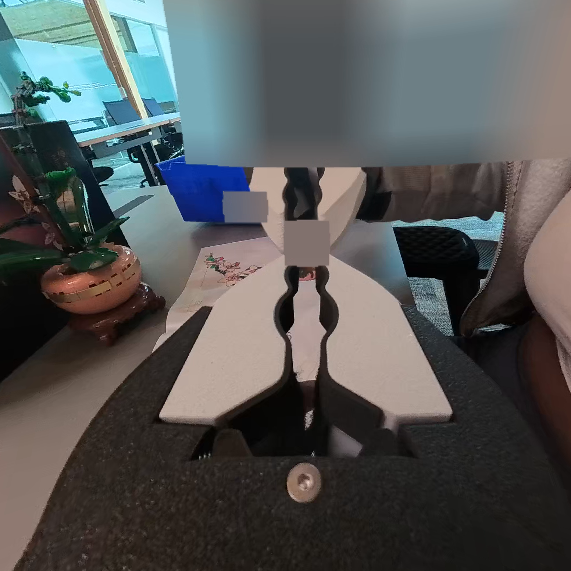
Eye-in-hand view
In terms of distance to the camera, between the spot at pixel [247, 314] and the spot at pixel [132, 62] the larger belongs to the spot at pixel [132, 62].
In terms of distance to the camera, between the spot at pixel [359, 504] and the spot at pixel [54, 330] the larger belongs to the spot at pixel [54, 330].
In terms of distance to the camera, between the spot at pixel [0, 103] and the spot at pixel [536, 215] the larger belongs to the spot at pixel [0, 103].
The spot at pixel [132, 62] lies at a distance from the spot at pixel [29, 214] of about 6082 mm.
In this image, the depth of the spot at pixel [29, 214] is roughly 311 mm.
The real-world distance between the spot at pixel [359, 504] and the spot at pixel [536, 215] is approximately 284 mm.
